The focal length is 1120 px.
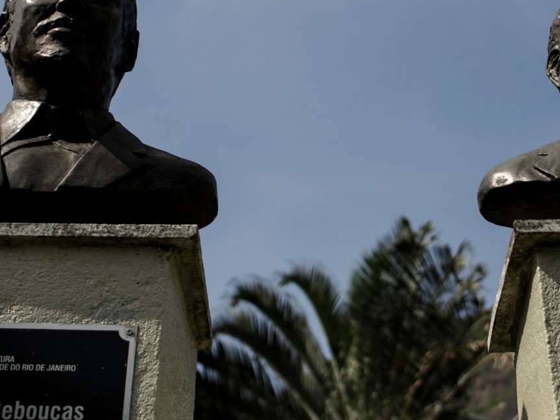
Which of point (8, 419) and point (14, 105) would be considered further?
point (14, 105)

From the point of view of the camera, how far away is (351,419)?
1218 cm

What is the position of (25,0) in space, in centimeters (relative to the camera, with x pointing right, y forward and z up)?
(-109, 484, 89)

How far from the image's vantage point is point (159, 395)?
365cm

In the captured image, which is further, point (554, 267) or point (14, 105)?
point (14, 105)

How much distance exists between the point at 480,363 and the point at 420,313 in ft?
2.95

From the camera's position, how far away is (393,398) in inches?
477

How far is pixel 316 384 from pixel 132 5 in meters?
8.22

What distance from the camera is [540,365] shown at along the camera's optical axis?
3.77m

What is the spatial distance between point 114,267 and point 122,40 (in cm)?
154

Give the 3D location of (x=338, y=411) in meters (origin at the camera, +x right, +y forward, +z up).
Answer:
(0.65, 12.49, -2.24)

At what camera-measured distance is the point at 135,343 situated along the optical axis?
3.69 m

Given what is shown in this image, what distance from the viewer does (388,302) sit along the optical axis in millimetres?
12493

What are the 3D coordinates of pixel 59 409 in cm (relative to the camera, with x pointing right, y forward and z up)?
(-69, 359, -62)

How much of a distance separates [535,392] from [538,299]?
0.39m

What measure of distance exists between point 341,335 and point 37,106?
8880 mm

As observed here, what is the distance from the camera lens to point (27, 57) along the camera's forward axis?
15.5ft

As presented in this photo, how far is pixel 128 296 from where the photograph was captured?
12.4 ft

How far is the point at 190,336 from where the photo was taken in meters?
4.41

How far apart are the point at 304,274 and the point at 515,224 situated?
985cm
